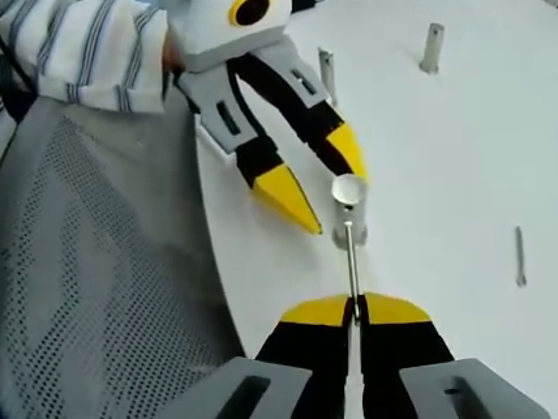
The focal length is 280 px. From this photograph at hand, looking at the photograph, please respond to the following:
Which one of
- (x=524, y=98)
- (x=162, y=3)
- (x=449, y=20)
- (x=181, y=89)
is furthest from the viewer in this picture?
(x=449, y=20)

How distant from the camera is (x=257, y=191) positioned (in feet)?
0.535

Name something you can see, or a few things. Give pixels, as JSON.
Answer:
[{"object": "thin steel cotter pin", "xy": [350, 253]}]

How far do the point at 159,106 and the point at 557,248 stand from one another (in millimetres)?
364

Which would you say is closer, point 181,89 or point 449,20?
point 181,89

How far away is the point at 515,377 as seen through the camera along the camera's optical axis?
111 mm

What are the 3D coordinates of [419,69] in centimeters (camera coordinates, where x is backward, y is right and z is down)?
(-28.0, 17.0, -17.5)

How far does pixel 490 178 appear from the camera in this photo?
0.190m

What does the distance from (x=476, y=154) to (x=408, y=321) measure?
208mm

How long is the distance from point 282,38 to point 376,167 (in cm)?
13.2

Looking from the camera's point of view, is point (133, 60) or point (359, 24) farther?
point (359, 24)

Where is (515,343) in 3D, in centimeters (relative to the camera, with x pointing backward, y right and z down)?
(-12.4, 15.5, 10.6)

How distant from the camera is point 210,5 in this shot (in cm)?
11.2

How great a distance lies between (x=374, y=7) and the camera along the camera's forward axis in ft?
1.315

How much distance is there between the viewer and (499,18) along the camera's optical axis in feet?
1.106

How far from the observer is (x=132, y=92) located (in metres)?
0.192

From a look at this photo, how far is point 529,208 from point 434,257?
10.8 centimetres

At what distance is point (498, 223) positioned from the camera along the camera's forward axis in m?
0.170
